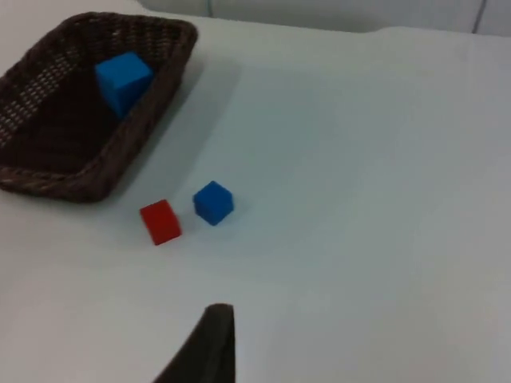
The true width of the small blue cube is 0.040 m.
